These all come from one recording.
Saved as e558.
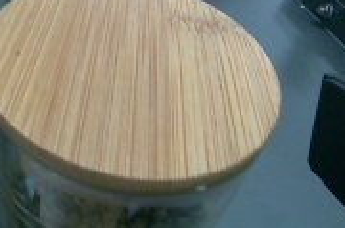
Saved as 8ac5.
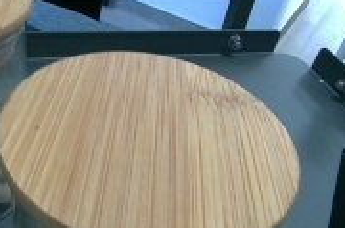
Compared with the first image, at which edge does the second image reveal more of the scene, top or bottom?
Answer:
Top.
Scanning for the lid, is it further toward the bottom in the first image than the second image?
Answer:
No.
